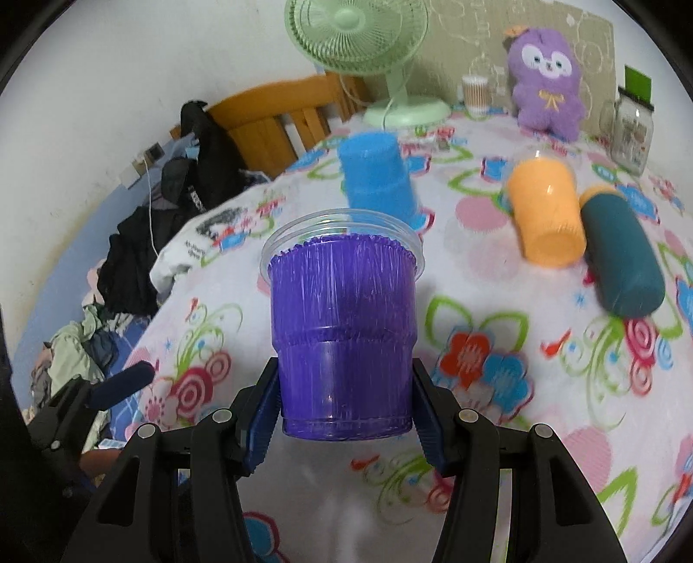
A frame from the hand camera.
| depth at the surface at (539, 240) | 152 mm |
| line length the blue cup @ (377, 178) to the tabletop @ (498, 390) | 181 mm |
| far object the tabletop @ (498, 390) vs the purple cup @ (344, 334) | The tabletop |
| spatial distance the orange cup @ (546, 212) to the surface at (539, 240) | 21 mm |
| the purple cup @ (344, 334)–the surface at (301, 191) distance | 292 mm |
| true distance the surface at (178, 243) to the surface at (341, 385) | 541 mm |
